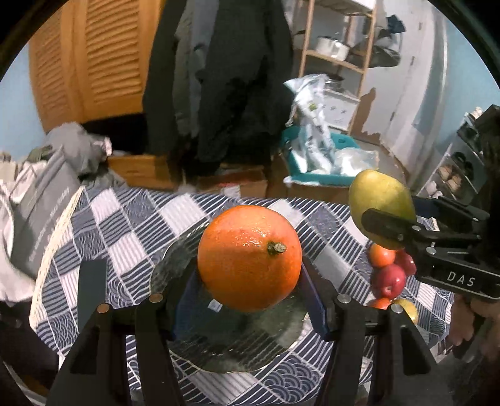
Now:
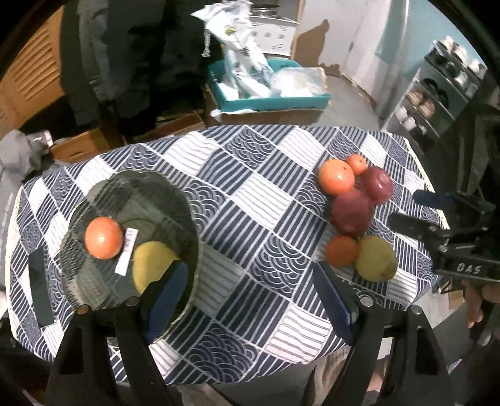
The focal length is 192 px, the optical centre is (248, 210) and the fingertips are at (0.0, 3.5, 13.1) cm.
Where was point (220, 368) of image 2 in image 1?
[288, 391]
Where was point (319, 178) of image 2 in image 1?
[370, 253]
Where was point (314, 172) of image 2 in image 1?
[366, 248]
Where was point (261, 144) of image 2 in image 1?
[332, 220]
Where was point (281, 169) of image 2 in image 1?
[345, 243]
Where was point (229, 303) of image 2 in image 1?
[307, 340]
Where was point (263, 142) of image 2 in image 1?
[334, 219]
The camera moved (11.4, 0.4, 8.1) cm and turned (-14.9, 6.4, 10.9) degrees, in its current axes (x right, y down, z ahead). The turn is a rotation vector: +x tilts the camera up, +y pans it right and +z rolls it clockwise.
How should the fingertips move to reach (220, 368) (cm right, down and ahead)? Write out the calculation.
In image 1: (288, 391)
Lens distortion: too large to triangulate
Depth by eye ~ 17.4 cm
Right of the camera ~ -3.5 cm
Down from the camera ~ 19.4 cm
From the fingertips = (right, down, depth) - fingertips = (-3.5, 19.4, 17.4) - (0.0, 3.5, 13.1) = (-3.5, 15.9, 4.3) cm
Between the fingers? no
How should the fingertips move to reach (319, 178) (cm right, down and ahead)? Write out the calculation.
In image 1: (370, 253)
Lens distortion: too large to triangulate
Depth by eye ~ 31.0 cm
Right of the camera ~ 12.2 cm
Down from the camera ~ -5.5 cm
From the fingertips = (right, down, depth) - fingertips = (12.2, -5.5, 31.0) - (0.0, 3.5, 13.1) = (12.2, -9.0, 17.9) cm
Between the fingers? no
